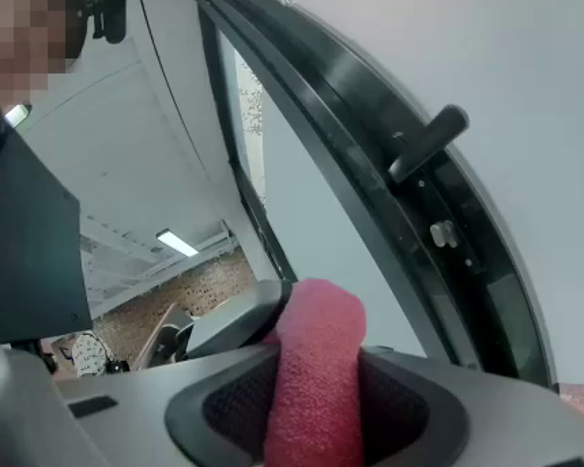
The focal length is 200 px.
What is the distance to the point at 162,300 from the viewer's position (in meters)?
3.76

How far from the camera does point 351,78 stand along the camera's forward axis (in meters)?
0.27

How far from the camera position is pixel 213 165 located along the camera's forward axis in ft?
7.50

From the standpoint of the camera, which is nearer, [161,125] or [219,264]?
[161,125]

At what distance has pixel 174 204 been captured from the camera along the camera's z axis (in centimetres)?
261.2

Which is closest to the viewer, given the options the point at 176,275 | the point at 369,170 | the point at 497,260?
the point at 497,260

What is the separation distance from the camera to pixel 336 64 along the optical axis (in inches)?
11.09

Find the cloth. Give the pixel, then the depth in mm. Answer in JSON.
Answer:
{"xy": [317, 422], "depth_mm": 72}

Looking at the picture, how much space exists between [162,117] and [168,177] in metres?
0.77

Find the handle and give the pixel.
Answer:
(428, 140)

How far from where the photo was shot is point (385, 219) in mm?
281

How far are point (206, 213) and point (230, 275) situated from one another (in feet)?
4.39

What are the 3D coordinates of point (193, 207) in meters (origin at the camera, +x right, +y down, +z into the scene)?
(-1.409, -0.374, 2.853)

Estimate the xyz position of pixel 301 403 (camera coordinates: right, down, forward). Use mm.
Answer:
(2, 79, 78)

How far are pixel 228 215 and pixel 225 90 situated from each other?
78.94 inches

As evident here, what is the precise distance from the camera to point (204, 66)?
1.28m

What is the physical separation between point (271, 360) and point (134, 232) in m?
3.49

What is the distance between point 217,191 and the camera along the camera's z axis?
2.72 m

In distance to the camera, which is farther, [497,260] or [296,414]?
[497,260]
